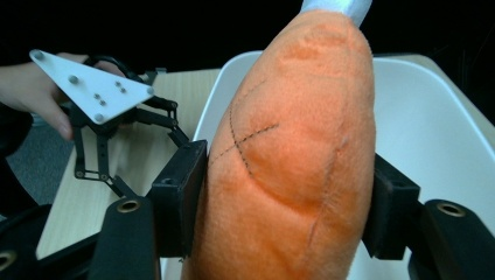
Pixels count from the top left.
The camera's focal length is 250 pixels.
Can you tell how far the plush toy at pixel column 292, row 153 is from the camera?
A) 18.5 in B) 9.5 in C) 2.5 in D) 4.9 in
C)
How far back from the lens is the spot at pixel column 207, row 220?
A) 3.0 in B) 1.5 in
A)
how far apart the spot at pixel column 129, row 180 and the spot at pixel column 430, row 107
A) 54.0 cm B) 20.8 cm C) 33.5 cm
C)
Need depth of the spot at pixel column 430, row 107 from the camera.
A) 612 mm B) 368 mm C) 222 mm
C)
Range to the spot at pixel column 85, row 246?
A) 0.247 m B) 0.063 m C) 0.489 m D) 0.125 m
B)
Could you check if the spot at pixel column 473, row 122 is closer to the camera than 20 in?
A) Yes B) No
A)
